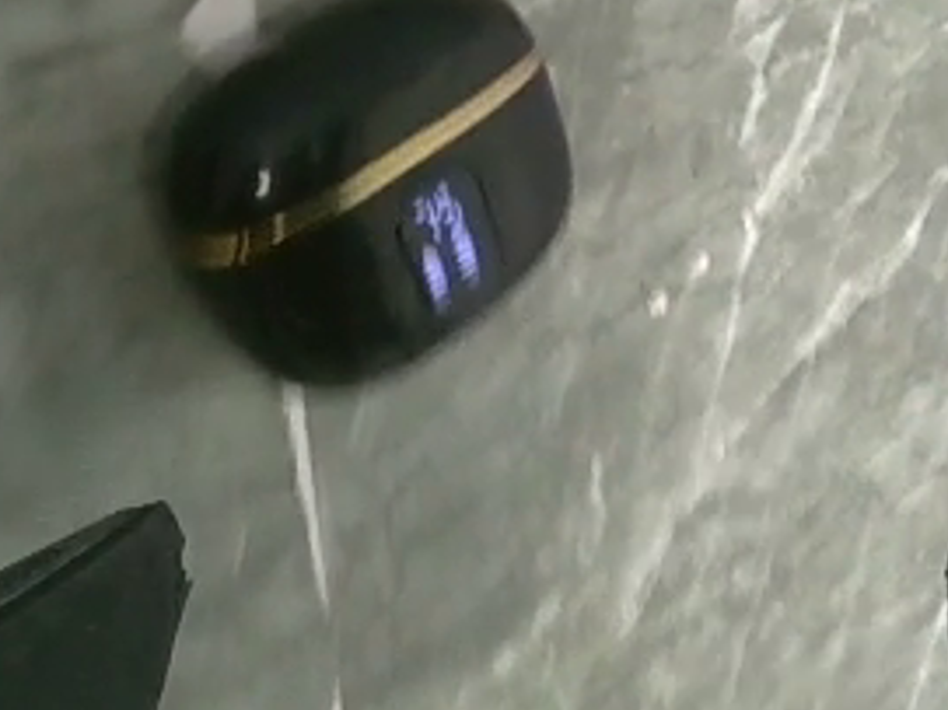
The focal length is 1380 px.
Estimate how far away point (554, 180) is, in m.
0.183
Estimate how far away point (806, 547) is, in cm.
28.2
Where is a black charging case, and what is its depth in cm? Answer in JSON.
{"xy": [365, 180], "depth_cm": 15.7}
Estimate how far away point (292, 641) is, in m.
0.199
